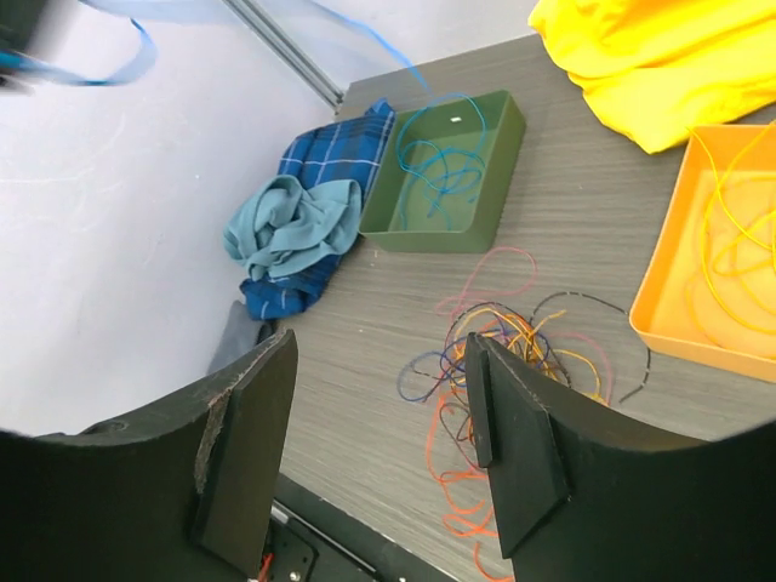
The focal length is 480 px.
Please report the left/right offset of the orange tray at column 674, row 290 from the gripper.
Right by 26.6 cm
How far ahead, along the approach direction, is the orange tray at column 674, row 290 from the gripper fingers?
20.0 cm
